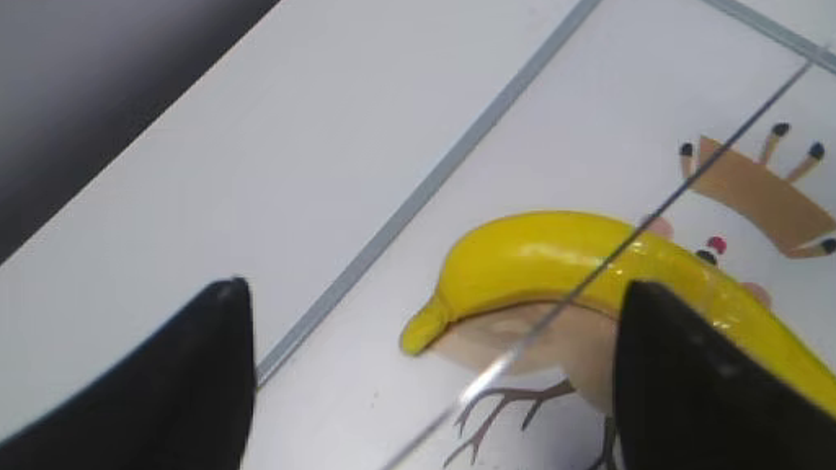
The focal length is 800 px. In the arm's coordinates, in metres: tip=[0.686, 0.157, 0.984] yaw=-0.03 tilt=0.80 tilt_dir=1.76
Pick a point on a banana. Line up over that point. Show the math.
Banana: at (534, 257)
Where the gripper would land: (540, 431)
Offset right in the picture ≈ 0.003 m
Offset up in the picture ≈ 0.061 m
Picture right, in the arm's axes = (cos(yaw), sin(yaw)) = (cos(-0.03), sin(-0.03)) = (1.000, -0.030)
Picture up, in the arm's axes = (-sin(yaw), cos(yaw)) = (0.030, 1.000)
Move = offset right · picture right + offset up · picture up = 0.003 · (1.000, -0.030) + 0.061 · (0.030, 1.000) = (0.005, 0.061) m
Goal = tip + move = (0.686, 0.157) + (0.005, 0.061) = (0.691, 0.218) m
Distance to move = √(0.005² + 0.061²) = 0.061 m
Lined up before moving (within 0.02 m)? 0.061 ≥ 0.02, so no
